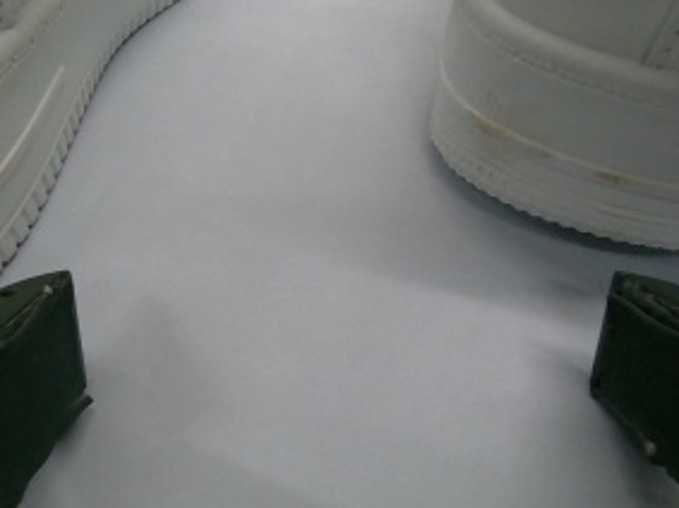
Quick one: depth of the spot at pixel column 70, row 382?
8.4cm
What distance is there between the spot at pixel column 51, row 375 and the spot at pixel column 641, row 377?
9.4cm
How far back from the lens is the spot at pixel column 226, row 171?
16.5cm
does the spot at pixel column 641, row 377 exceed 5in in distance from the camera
no
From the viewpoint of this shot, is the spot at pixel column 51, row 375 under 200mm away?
yes
